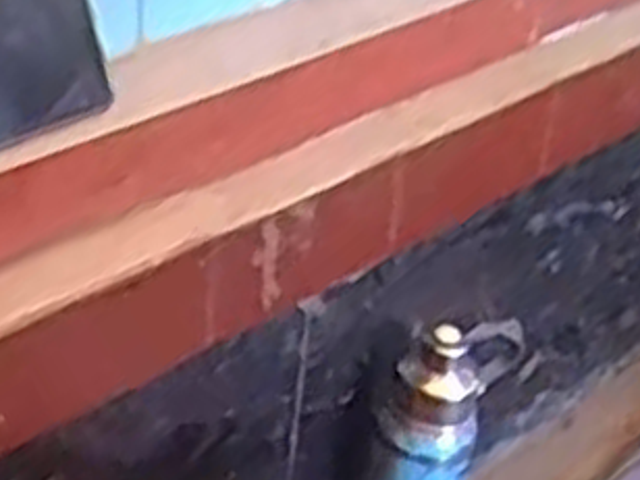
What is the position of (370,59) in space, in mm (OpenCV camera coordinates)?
(30, -106, 907)

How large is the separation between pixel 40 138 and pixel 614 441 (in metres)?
0.722

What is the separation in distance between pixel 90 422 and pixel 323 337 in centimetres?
17.5

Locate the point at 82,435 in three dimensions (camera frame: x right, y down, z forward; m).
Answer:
(-0.136, 0.112, 0.871)

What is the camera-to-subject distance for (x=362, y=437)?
1.016 meters

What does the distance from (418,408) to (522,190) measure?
0.171 meters

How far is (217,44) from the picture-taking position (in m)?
0.836

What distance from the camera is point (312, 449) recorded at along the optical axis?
101.6 centimetres

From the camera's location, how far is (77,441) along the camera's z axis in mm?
867

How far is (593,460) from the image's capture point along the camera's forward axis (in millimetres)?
1285

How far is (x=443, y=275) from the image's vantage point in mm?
1102

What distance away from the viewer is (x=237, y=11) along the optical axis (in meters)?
0.842

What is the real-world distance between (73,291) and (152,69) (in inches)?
4.86

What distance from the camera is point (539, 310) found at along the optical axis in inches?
46.76

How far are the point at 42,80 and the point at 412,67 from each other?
26.8cm

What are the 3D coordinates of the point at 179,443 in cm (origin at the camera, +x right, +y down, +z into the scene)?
(-8.6, 12.4, 93.0)

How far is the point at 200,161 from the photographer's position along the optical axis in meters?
0.804
